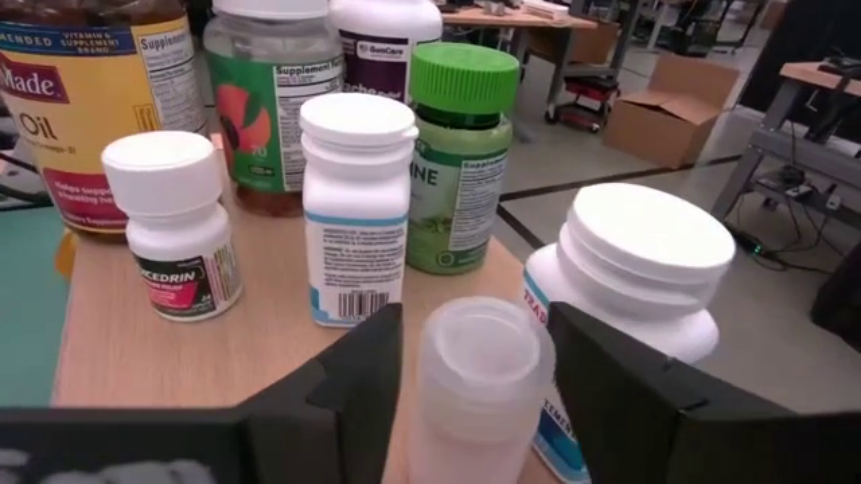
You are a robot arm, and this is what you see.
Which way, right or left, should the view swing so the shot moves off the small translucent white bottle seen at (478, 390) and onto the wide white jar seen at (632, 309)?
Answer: Right.
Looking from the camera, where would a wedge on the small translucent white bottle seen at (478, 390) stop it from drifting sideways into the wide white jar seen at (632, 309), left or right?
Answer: Right.
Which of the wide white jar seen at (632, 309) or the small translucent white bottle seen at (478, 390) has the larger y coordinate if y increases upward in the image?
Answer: The wide white jar.
